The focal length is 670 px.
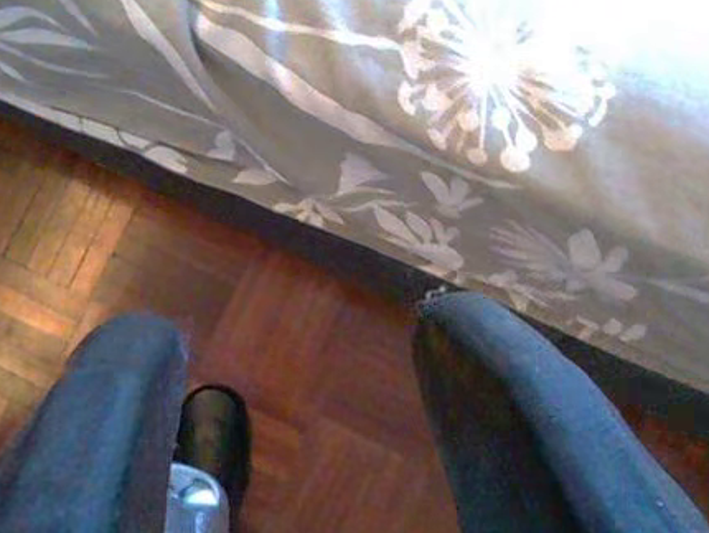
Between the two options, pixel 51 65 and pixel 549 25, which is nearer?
pixel 549 25

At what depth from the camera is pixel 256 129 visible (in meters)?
0.333

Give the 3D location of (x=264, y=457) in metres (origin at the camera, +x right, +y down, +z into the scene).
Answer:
(-0.091, 0.193, 0.658)

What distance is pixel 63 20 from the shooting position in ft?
1.017

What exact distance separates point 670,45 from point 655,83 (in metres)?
0.016

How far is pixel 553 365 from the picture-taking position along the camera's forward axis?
76 millimetres

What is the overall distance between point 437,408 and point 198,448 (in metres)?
0.561

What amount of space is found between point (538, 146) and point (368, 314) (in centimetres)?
40.9

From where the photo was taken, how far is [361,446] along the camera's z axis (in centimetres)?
66.6

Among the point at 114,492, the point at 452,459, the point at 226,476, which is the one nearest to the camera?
the point at 114,492

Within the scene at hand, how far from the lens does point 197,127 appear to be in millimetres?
400

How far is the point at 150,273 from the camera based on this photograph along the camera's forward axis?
657 millimetres

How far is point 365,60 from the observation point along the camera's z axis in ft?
0.906

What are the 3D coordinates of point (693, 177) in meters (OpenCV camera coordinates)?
(0.137, -0.036, 0.283)

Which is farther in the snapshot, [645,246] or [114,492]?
[645,246]

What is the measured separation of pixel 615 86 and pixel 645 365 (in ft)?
0.833

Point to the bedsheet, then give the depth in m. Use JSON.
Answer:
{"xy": [629, 2], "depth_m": 0.271}

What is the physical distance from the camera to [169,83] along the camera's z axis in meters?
0.339
